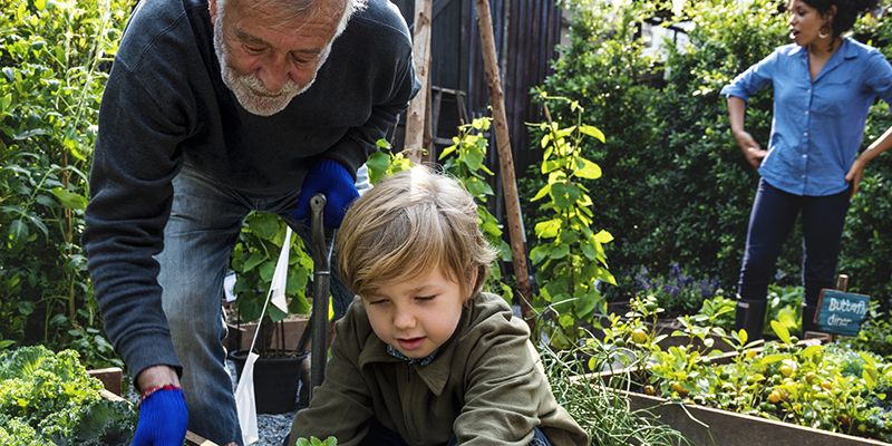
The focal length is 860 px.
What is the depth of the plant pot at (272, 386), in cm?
319.5
